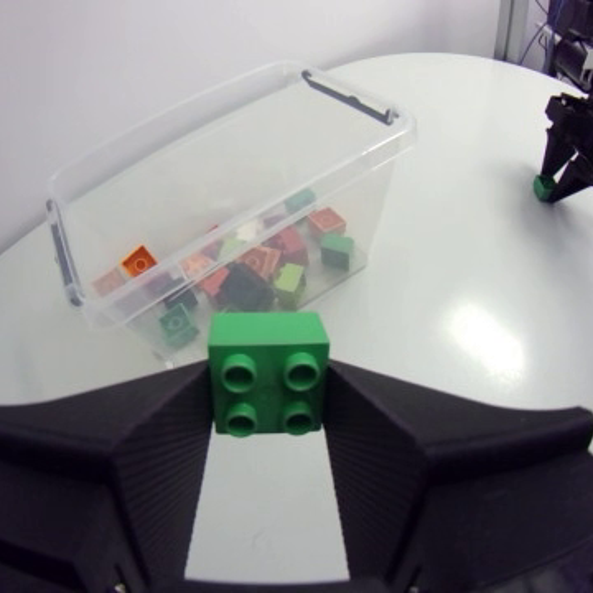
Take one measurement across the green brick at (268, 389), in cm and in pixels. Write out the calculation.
Real size ≈ 3.4 cm
Edges: (268, 313), (268, 434)
Size in pixels = 434 - 313 = 121 px
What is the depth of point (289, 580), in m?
0.224
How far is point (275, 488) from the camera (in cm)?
27.7
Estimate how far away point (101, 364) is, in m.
0.375
